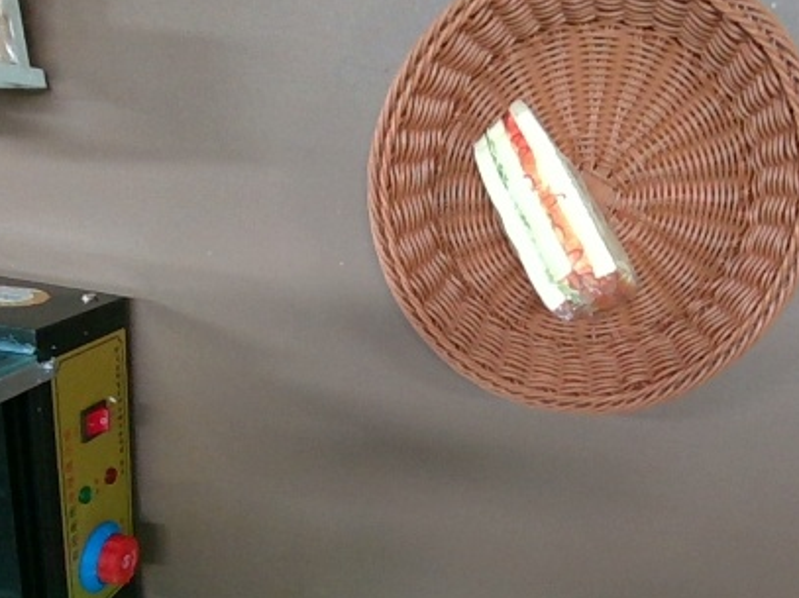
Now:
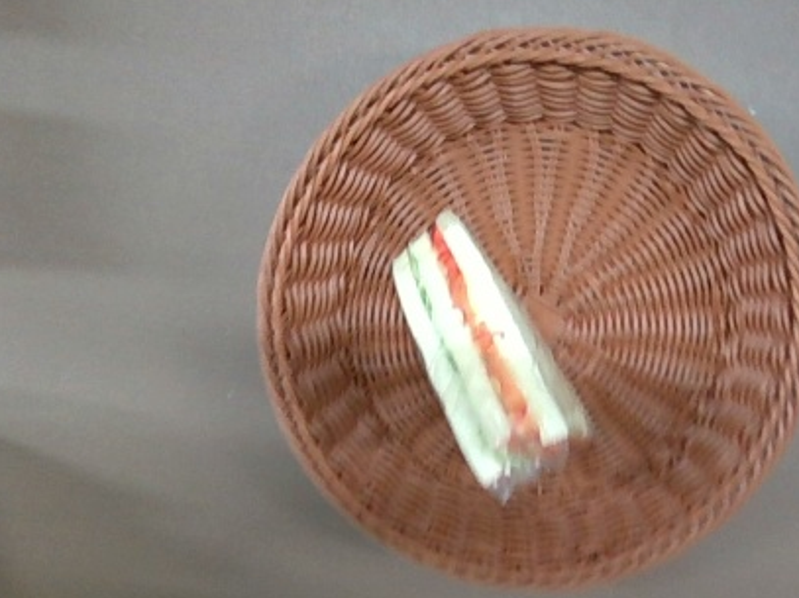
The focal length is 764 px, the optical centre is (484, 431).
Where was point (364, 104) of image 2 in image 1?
[452, 13]
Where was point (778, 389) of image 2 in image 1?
[789, 242]
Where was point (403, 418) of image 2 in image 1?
[482, 277]
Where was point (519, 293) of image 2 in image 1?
[577, 167]
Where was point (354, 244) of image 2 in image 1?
[441, 132]
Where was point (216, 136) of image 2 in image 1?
[328, 45]
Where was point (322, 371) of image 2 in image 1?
[418, 238]
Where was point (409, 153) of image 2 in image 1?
[486, 54]
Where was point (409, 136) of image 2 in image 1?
[487, 38]
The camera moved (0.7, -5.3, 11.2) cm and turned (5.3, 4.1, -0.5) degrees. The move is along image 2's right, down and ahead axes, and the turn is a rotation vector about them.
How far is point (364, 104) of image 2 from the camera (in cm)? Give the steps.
In image 1: (452, 13)
Lens distortion: small
Without the rotation = (452, 13) rotated by (-5.3, -4.1, 0.5) degrees = (403, 98)
Disparity in x = 403 - 364 = 39 px
Pixels from centre = 403 - 484 = -81 px
Depth = (focal length · move right - pixels from centre · move ahead) / disparity = (764 · 0.7 - (-81) · 11.2) / 39 = (534.8 - (-907.2)) / 39 = 1442 / 39 = 37.0 cm
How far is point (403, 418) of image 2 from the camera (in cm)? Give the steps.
In image 1: (482, 277)
Lens distortion: small
Without the rotation = (482, 277) rotated by (-5.3, -4.1, 0.5) degrees = (429, 349)
Disparity in y = 349 - 418 = -69 px
Pixels from centre = 349 - 431 = -82 px
Depth = (focal length · move down - pixels from centre · move ahead) / disparity = (764 · (-5.3) - (-82) · 11.2) / (-69) = (-4049.2 - (-918.4)) / (-69) = -3130.8 / (-69) = 45.4 cm
